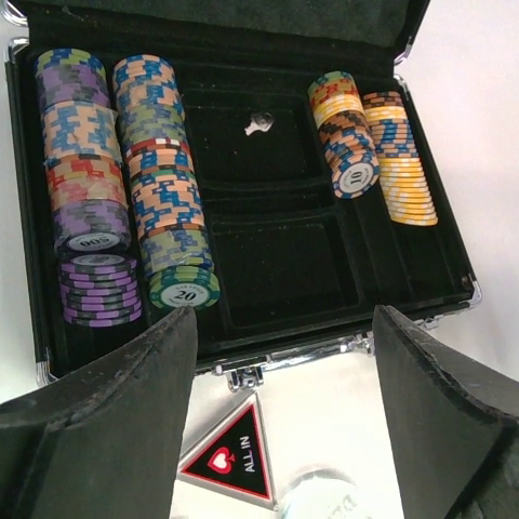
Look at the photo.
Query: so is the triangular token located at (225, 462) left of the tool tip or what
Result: yes
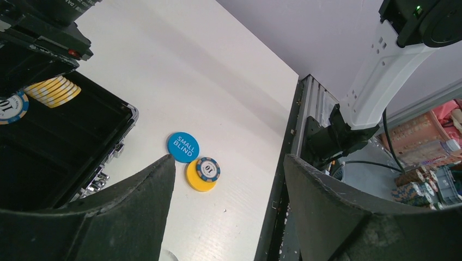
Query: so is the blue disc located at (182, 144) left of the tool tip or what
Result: yes
